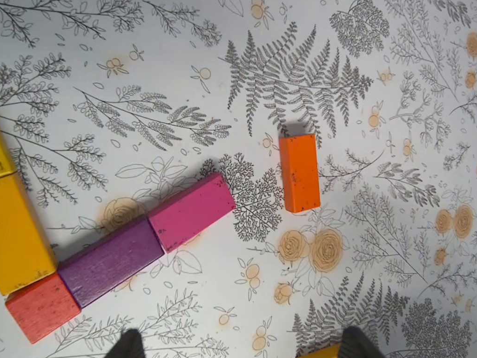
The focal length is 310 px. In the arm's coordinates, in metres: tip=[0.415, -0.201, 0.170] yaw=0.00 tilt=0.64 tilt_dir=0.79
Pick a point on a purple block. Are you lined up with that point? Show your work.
Purple block: pixel (111, 260)
Going straight down, the gripper lands at: (147, 237)
Gap right in the image ≈ -0.023 m
Gap up in the image ≈ -0.012 m
Image right, in the arm's axes = (cos(yaw), sin(yaw)) = (cos(0.00), sin(0.00)) = (1.000, 0.000)
Image up, in the arm's axes = (-sin(yaw), cos(yaw)) = (0.000, 1.000)
Move = gap right · image right + gap up · image up = -0.023 · (1.000, 0.000) + (-0.012) · (0.000, 1.000) = (-0.023, -0.012) m
Goal = tip + move = (0.415, -0.201) + (-0.023, -0.012) = (0.392, -0.213) m
Length of the move = √((-0.023)² + (-0.012)²) = 0.026 m
Lined up (within 0.02 m)? 0.026 ≥ 0.02, so no
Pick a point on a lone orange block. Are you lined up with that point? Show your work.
Lone orange block: pixel (299, 173)
Going straight down, the gripper lands at: (147, 237)
Gap right in the image ≈ 0.124 m
Gap up in the image ≈ 0.038 m
Image right, in the arm's axes = (cos(yaw), sin(yaw)) = (cos(0.00), sin(0.00)) = (1.000, 0.000)
Image up, in the arm's axes = (-sin(yaw), cos(yaw)) = (0.000, 1.000)
Move = gap right · image right + gap up · image up = 0.124 · (1.000, 0.000) + 0.038 · (0.000, 1.000) = (0.124, 0.038) m
Goal = tip + move = (0.415, -0.201) + (0.124, 0.038) = (0.539, -0.163) m
Length of the move = √(0.124² + 0.038²) = 0.130 m
Lined up (within 0.02 m)? 0.130 ≥ 0.02, so no
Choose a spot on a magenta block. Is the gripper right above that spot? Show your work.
Magenta block: pixel (190, 210)
Going straight down, the gripper lands at: (147, 237)
Gap right in the image ≈ 0.030 m
Gap up in the image ≈ 0.015 m
Image right, in the arm's axes = (cos(yaw), sin(yaw)) = (cos(0.00), sin(0.00)) = (1.000, 0.000)
Image up, in the arm's axes = (-sin(yaw), cos(yaw)) = (0.000, 1.000)
Move = gap right · image right + gap up · image up = 0.030 · (1.000, 0.000) + 0.015 · (0.000, 1.000) = (0.030, 0.015) m
Goal = tip + move = (0.415, -0.201) + (0.030, 0.015) = (0.445, -0.186) m
Length of the move = √(0.030² + 0.015²) = 0.034 m
Lined up (within 0.02 m)? 0.034 ≥ 0.02, so no
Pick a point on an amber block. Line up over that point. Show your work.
Amber block: pixel (5, 234)
Going straight down, the gripper lands at: (147, 237)
Gap right in the image ≈ -0.079 m
Gap up in the image ≈ 0.010 m
Image right, in the arm's axes = (cos(yaw), sin(yaw)) = (cos(0.00), sin(0.00)) = (1.000, 0.000)
Image up, in the arm's axes = (-sin(yaw), cos(yaw)) = (0.000, 1.000)
Move = gap right · image right + gap up · image up = -0.079 · (1.000, 0.000) + 0.010 · (0.000, 1.000) = (-0.079, 0.010) m
Goal = tip + move = (0.415, -0.201) + (-0.079, 0.010) = (0.336, -0.191) m
Length of the move = √((-0.079)² + 0.010²) = 0.080 m
Already lined up (within 0.02 m)? 0.080 ≥ 0.02, so no
